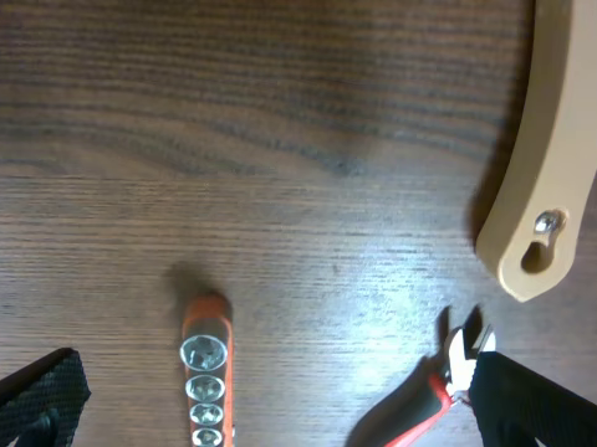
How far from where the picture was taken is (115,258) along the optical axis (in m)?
0.140

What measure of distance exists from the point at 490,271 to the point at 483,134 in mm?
46

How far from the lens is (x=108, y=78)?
0.115 meters

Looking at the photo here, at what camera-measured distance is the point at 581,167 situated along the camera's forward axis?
121mm

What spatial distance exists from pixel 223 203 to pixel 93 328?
0.075 m

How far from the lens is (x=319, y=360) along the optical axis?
0.547 ft

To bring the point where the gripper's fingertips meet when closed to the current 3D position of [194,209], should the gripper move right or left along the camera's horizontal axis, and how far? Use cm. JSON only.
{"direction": "left", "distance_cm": 2.9}

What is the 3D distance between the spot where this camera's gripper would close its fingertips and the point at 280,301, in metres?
0.058

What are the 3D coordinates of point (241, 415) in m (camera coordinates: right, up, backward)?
(-0.025, -0.085, -0.178)

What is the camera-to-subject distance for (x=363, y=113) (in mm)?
126

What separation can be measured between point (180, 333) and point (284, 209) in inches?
2.61

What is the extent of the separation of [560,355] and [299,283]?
0.384 feet

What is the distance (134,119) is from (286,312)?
3.44 inches

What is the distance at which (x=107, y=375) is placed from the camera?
16.3cm

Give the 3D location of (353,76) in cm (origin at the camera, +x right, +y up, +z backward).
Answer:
(1.6, 4.4, -12.1)

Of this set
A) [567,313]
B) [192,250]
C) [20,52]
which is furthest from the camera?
[567,313]

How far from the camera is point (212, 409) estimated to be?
0.150 m

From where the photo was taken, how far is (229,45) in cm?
11.4

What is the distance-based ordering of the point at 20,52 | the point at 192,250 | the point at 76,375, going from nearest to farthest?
1. the point at 76,375
2. the point at 20,52
3. the point at 192,250

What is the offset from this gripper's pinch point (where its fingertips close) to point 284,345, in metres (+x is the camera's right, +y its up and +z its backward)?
(0.000, -0.015, -0.067)

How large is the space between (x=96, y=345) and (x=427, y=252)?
13.3cm

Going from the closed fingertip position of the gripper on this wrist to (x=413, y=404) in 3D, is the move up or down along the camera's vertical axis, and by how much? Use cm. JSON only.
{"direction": "down", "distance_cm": 4.3}

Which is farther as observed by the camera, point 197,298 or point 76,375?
point 197,298

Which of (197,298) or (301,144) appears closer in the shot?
(301,144)

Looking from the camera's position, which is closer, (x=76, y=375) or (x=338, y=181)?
(x=76, y=375)

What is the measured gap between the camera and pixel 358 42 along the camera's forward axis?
0.117m

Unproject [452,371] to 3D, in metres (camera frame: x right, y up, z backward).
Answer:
(0.060, -0.058, -0.161)
